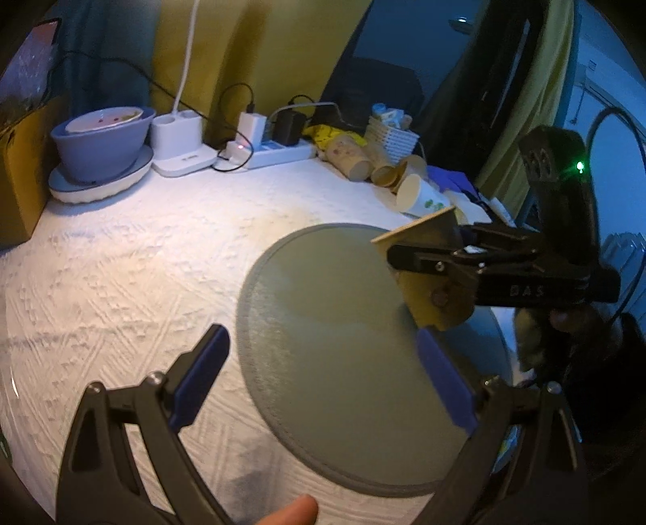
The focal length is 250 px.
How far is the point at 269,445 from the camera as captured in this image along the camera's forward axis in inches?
4.65

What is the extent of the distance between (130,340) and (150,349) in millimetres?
18

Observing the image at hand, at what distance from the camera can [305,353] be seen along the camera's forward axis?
0.173m

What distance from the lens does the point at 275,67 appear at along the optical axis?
12.88 inches

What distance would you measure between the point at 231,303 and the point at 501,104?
128.1 cm

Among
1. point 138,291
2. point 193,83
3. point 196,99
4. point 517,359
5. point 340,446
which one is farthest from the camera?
point 196,99

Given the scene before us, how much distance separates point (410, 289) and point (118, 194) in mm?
347

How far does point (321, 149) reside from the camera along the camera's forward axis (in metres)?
0.466

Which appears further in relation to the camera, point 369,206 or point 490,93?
point 490,93

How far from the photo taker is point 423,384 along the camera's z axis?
17.7cm

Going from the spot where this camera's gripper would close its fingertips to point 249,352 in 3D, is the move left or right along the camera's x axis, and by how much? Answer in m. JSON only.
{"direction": "left", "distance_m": 0.050}

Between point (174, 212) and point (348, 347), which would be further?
point (174, 212)

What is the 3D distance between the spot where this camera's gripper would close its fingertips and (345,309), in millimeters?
88

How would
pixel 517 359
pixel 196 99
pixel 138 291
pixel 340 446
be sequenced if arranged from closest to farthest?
pixel 340 446 < pixel 138 291 < pixel 517 359 < pixel 196 99

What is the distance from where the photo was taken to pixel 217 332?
100 millimetres

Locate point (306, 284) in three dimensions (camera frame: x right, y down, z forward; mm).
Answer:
(-14, 20, 225)

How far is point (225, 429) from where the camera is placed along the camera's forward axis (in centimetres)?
11.6

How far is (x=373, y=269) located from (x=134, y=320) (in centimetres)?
23.6

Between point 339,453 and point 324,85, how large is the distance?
561mm

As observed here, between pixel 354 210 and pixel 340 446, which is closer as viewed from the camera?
pixel 340 446

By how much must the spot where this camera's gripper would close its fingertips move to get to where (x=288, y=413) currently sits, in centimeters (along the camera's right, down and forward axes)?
(-2.0, 6.2, 0.6)

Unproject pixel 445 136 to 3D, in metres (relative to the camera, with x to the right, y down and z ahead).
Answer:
(0.598, -0.604, 0.978)

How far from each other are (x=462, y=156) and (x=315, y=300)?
1130 mm

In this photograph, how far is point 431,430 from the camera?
0.145m

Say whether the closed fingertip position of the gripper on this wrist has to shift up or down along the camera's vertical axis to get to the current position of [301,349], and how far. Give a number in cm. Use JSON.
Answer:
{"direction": "down", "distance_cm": 3.0}

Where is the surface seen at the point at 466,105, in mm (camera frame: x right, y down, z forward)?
(681, -732, 837)

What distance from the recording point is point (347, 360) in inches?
7.04
